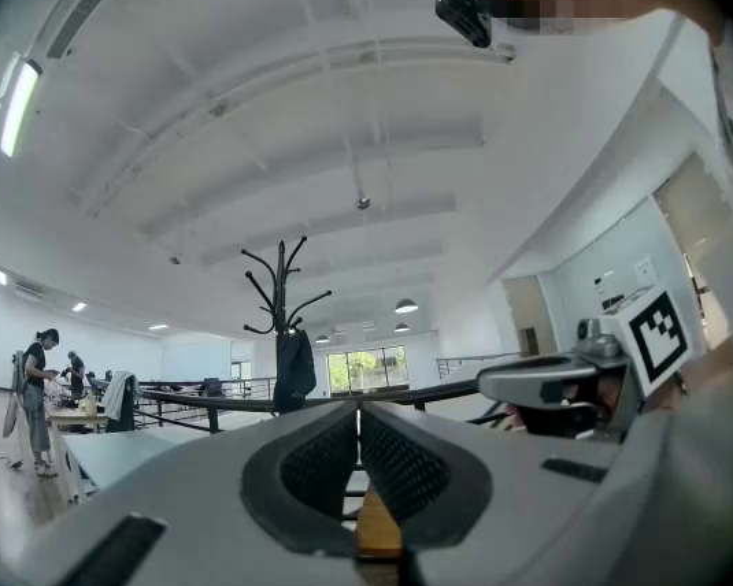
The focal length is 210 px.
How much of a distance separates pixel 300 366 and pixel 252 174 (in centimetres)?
304.1

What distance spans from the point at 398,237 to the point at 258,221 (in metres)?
2.832

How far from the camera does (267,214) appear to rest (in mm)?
3333

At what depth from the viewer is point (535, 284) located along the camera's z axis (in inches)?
140.39

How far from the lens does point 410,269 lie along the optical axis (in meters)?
5.367

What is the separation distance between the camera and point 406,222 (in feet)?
12.880

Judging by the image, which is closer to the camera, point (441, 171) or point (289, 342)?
point (289, 342)

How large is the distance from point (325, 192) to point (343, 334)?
5.020m

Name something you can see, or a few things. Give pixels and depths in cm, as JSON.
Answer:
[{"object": "bag", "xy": [295, 367], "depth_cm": 62.9}]

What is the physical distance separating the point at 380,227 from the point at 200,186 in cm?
321.3

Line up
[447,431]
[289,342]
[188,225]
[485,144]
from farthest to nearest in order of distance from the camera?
[188,225] → [485,144] → [289,342] → [447,431]

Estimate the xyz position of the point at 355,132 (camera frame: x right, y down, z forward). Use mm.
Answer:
(-113, -2013, 2203)

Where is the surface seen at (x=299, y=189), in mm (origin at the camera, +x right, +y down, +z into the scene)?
(-1041, -1640, 2961)

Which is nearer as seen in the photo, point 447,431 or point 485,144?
point 447,431

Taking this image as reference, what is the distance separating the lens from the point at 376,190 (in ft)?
10.626

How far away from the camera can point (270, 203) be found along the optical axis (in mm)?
3101

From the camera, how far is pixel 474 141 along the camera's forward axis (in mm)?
2326

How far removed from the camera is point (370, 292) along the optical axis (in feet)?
20.654
